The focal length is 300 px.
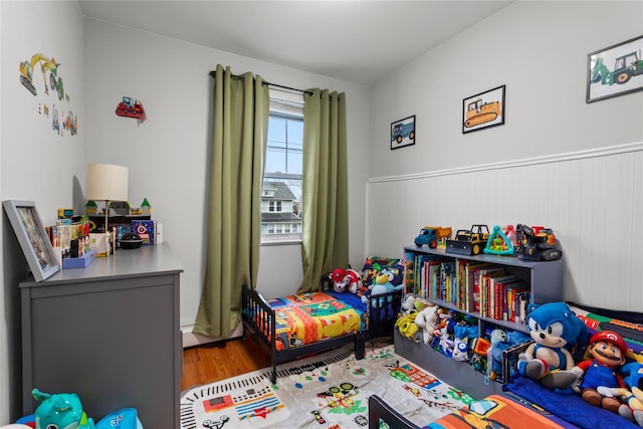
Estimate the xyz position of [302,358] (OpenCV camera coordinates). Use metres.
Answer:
(-0.15, 1.15, 2.41)

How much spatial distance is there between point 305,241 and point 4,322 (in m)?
2.28

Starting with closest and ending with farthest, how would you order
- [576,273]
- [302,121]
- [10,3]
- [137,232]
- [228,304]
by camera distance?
[10,3] < [576,273] < [137,232] < [228,304] < [302,121]

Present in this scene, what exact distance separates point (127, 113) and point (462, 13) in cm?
266

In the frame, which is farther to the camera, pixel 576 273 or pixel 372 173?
pixel 372 173

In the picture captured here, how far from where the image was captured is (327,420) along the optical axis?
1.69 metres

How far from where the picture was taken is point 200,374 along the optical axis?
7.21 ft

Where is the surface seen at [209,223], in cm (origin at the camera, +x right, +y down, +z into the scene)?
(-97, 8, 260)

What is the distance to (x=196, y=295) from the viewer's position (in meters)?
2.66

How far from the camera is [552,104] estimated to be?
1901 millimetres

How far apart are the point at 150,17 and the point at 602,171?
3.16 meters

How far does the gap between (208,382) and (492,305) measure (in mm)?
1954

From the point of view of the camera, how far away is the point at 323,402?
6.06 ft

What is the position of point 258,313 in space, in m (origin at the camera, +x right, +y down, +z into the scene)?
(-0.49, 0.78, 2.36)

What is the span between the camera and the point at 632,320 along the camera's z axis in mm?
1523

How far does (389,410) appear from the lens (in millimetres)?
1017

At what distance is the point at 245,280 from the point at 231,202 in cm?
72

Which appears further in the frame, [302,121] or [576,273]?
[302,121]

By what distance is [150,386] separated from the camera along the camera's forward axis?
118cm

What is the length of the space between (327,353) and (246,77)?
8.18ft

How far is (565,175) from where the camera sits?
6.03 feet

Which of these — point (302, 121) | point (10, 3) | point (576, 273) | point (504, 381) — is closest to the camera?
point (10, 3)

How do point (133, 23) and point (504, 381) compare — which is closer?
point (504, 381)
